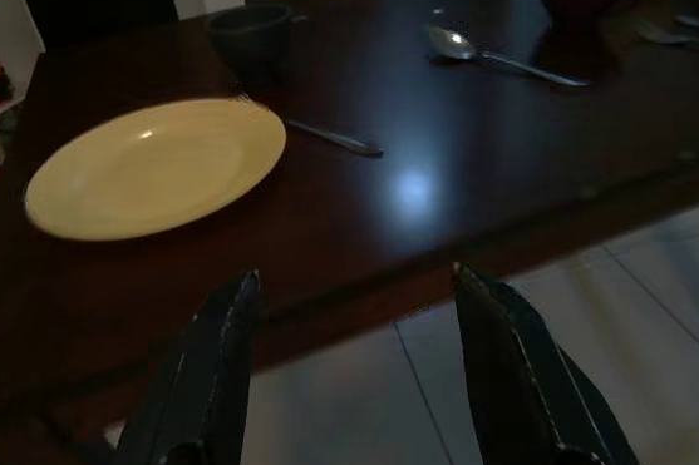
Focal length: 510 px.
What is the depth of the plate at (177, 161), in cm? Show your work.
Actual span ≈ 20.7 cm
Edges: (26, 212), (282, 127)
Span in pixels = √((282 − 26)² + (212 − 127)²) = 270 px
Depth = focal length × actual span ÷ span in pixels = 510 × 20.7 ÷ 270 = 39.1 cm
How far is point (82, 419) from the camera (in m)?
0.282
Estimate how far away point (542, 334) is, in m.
0.081
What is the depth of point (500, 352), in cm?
8.5
